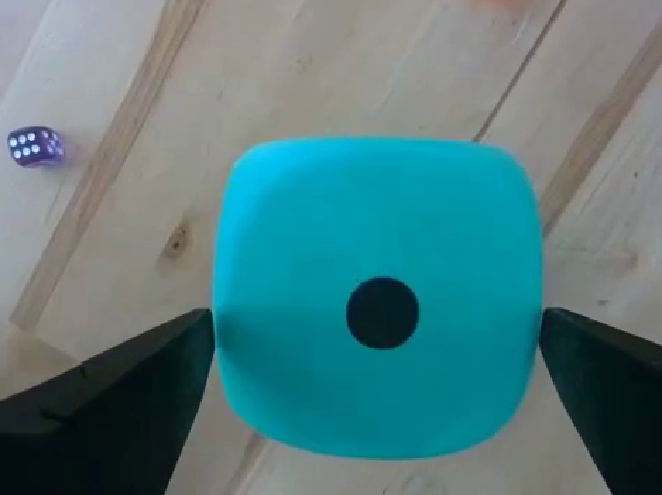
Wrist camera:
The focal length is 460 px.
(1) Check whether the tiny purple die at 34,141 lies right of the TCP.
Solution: Nope
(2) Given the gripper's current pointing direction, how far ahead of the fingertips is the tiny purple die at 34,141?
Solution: 7.9 centimetres
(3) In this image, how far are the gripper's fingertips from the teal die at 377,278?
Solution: 1.2 centimetres
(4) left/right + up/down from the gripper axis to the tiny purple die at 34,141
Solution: Left by 12.6 centimetres, then up by 3.4 centimetres
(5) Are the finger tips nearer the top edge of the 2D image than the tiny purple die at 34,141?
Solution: Nope
